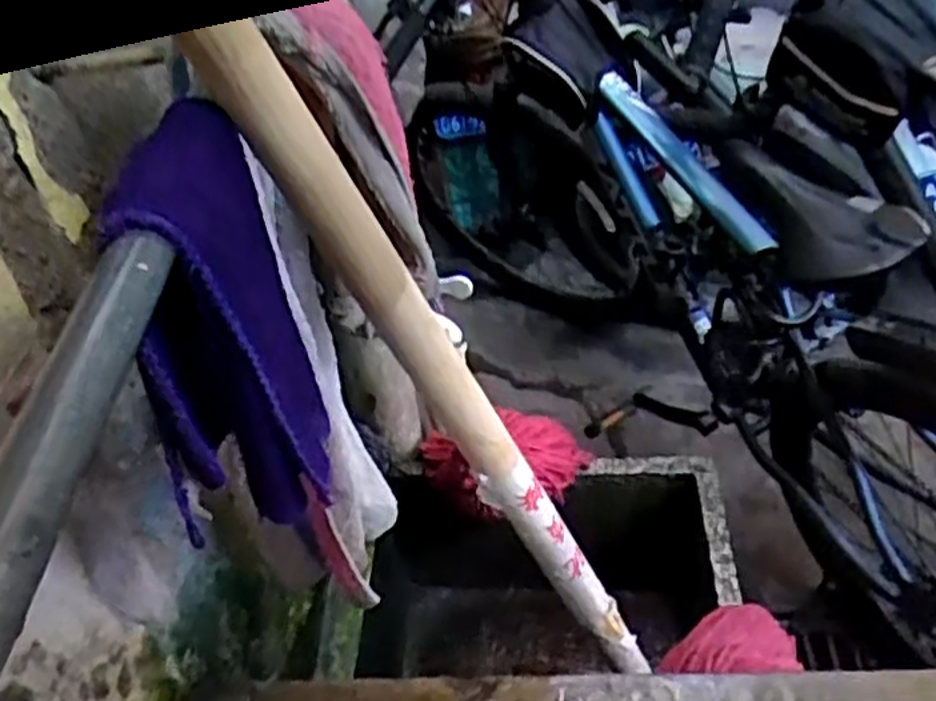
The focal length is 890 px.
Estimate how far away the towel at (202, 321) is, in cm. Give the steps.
Opposite edges: (171, 104), (291, 524)
True span ~ 17.7 cm
Span in pixels = sqrt((291 - 171)**2 + (524 - 104)**2) = 437 px
Distance = focal length * true span / span in pixels = 890 * 17.7 / 437 = 36.0 cm
